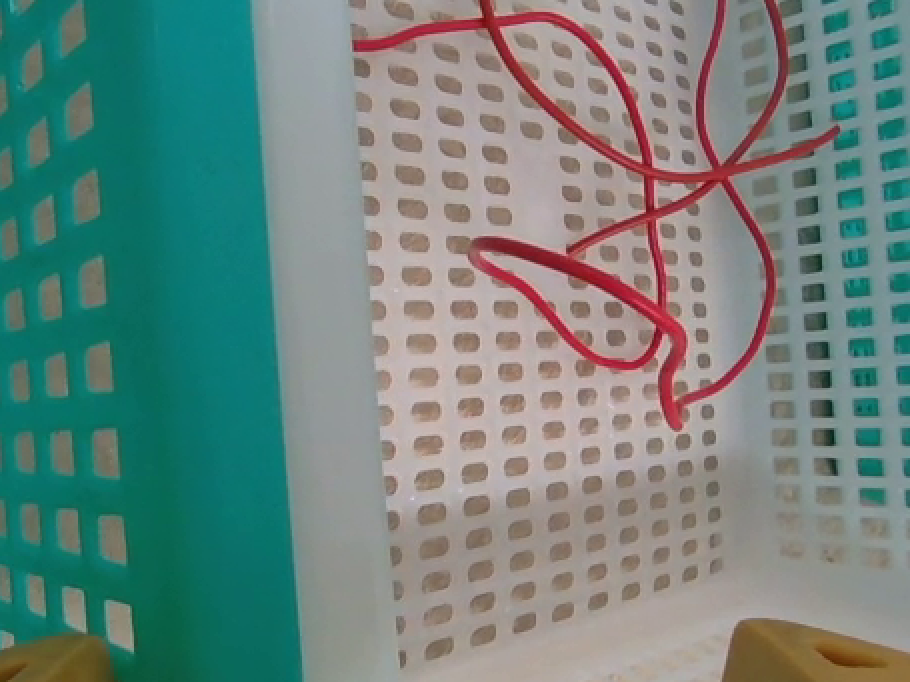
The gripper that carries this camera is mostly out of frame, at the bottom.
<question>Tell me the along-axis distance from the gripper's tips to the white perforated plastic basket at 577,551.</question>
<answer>roughly 12.9 cm</answer>
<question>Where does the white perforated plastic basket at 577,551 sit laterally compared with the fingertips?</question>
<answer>5.3 cm right</answer>
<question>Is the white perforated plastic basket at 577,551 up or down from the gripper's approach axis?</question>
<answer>down</answer>
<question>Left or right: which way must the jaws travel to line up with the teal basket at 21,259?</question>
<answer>left</answer>
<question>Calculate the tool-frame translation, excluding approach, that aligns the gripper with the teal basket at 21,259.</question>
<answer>5.6 cm left, then 3.8 cm up</answer>
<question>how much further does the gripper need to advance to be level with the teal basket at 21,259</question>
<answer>roughly 3.8 cm</answer>
